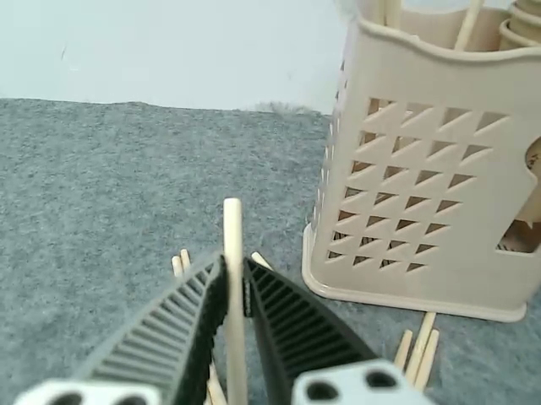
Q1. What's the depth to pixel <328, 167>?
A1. 0.213 m, roughly.

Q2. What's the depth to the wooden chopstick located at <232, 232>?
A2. 0.134 m, roughly.

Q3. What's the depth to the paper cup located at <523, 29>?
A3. 0.163 m, roughly.

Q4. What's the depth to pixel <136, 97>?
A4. 0.398 m, roughly.

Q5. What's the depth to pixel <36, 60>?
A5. 0.372 m, roughly.

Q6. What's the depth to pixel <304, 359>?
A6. 0.084 m, roughly.

